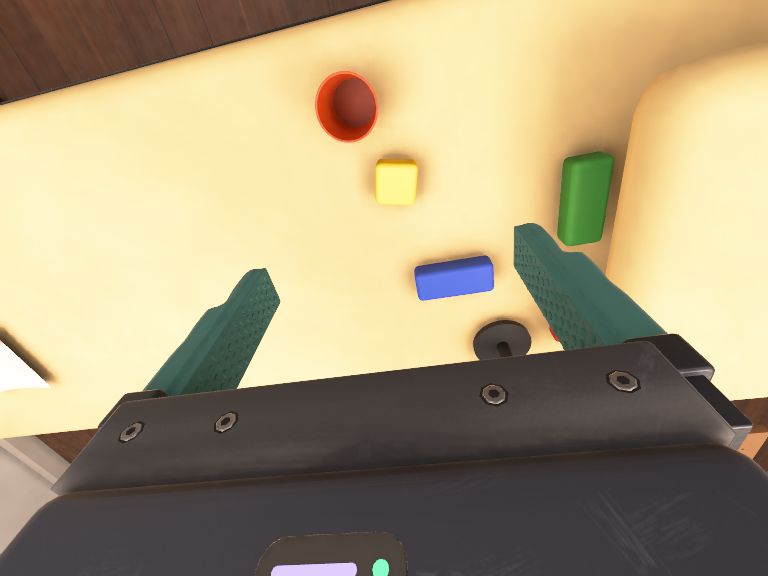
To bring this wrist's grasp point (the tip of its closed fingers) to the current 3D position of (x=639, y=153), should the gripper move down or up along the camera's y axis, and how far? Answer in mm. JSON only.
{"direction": "up", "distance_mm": 130}

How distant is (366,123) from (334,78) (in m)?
0.086

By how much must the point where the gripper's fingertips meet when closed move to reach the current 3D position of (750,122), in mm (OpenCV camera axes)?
(321, -136, 141)

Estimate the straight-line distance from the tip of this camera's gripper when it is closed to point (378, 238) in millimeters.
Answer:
414

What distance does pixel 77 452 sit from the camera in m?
2.359

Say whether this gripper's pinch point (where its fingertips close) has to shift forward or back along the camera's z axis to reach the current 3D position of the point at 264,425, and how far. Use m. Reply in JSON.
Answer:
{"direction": "back", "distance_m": 0.091}

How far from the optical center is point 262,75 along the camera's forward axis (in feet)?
1.441

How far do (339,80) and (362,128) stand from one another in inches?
2.36

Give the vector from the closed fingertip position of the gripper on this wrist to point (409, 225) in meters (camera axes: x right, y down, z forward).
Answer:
(0.040, -0.093, 0.393)

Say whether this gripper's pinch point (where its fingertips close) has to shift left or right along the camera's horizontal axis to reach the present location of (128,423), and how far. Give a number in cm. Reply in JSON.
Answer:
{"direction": "left", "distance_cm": 5.5}

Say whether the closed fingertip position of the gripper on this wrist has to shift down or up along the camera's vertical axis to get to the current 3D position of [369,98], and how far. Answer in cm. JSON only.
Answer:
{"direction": "up", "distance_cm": 24.2}

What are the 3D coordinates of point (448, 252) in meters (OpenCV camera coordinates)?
(0.111, -0.061, 0.570)

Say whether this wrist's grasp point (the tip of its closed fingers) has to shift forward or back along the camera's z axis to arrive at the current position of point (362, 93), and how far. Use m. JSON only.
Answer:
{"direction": "forward", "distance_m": 0.287}

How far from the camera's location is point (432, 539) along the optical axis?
41 mm

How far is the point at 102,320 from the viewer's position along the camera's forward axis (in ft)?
2.222

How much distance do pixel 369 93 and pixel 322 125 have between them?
0.100 metres

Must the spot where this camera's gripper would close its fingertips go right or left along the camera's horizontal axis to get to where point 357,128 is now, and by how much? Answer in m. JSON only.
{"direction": "left", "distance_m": 0.038}

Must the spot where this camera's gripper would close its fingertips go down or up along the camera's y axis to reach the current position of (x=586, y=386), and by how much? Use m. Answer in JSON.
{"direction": "down", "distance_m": 0.026}

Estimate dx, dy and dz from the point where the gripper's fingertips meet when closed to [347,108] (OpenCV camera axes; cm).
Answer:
(-5.1, -23.2, 29.7)

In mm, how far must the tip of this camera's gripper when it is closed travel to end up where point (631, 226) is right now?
367
